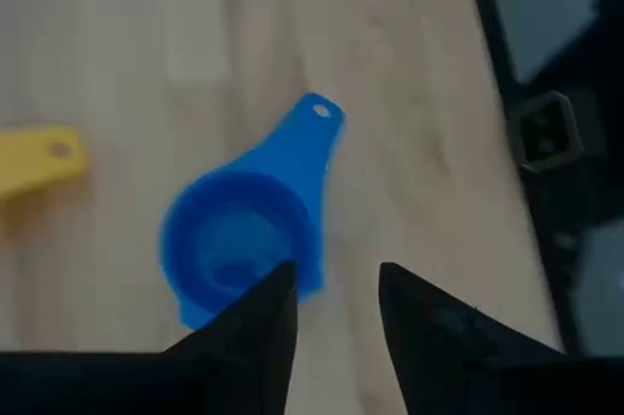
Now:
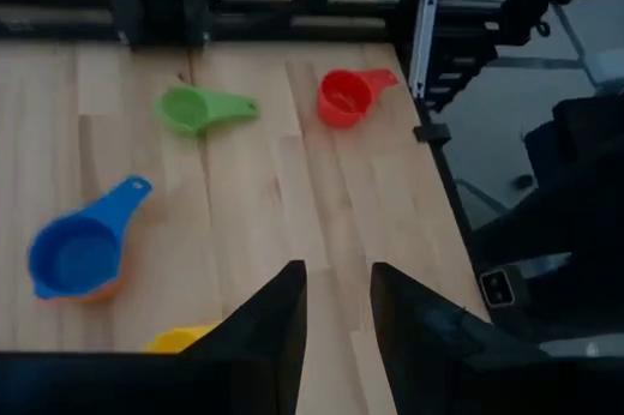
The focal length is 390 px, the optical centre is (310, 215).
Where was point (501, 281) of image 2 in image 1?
[553, 118]
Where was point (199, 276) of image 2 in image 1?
out of view
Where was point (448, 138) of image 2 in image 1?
out of view
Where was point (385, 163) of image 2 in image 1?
out of view
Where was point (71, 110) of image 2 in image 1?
out of view
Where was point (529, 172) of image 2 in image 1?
hidden
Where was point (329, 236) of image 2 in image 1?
[235, 29]
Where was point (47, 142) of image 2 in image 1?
out of view
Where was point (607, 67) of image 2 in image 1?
out of view
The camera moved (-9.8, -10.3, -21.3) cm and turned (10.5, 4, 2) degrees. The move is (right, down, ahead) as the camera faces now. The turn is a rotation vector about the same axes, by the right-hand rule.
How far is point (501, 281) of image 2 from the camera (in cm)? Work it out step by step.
In image 1: (553, 118)
Lens distortion: small
Without the rotation = (553, 118) rotated by (-10.5, -4, -2) degrees = (508, 186)
Disparity in y = 186 - 281 = -95 px
Pixels from centre = 186 - 215 = -29 px
Depth = (focal length * move down - pixels from centre * move ahead) / disparity = (390 * (-10.3) - (-29) * (-21.3)) / (-95) = (-4017 - 617.7) / (-95) = -4634.7 / (-95) = 48.8 cm
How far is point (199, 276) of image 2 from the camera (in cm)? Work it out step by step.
In image 1: out of view, so can't triangulate
Depth ≈ 43.9 cm
